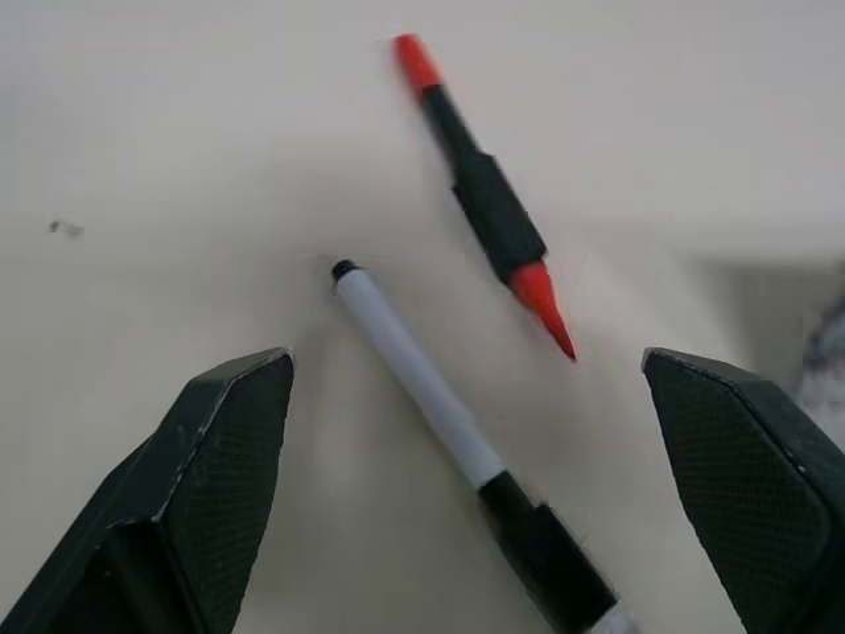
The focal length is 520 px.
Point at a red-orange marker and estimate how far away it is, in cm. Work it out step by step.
Position in the image: (506, 231)
Edges: (464, 209), (510, 186)
Apparent size = √((510 - 464)² + (209 - 186)²) = 51 px
True size ≈ 1.6 cm
Depth = focal length × true size / apparent size = 520 × 1.6 / 51 = 16.3 cm
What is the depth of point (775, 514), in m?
0.064
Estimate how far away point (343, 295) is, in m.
0.141
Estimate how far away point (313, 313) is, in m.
0.140
